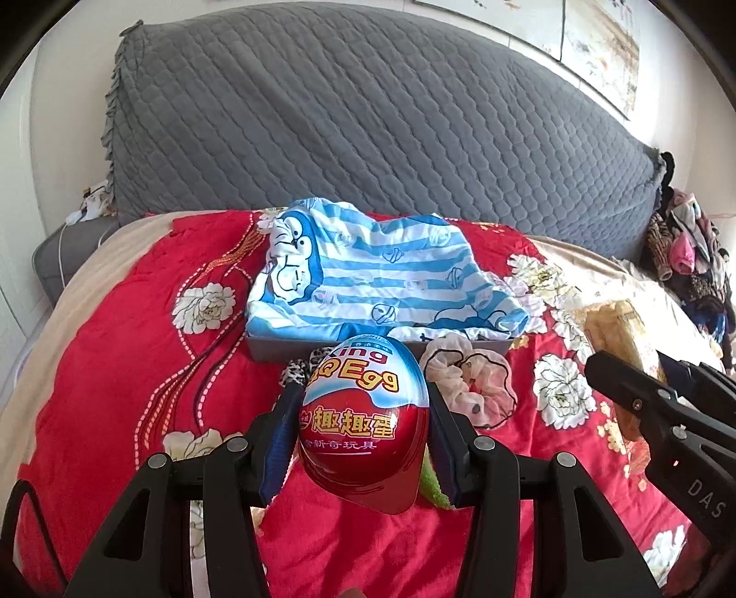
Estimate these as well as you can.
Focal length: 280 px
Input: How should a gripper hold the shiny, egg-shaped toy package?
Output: Grip it gently from both sides so the thin shell isn't crushed.
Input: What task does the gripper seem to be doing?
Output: Picking up and moving an item
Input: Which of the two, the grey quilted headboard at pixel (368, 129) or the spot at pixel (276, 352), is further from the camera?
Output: The grey quilted headboard.
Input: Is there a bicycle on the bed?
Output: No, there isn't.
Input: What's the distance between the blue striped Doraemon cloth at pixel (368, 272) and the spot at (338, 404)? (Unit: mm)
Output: 354 mm.
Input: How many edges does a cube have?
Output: Twelve
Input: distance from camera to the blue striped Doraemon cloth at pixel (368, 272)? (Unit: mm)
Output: 429 mm.
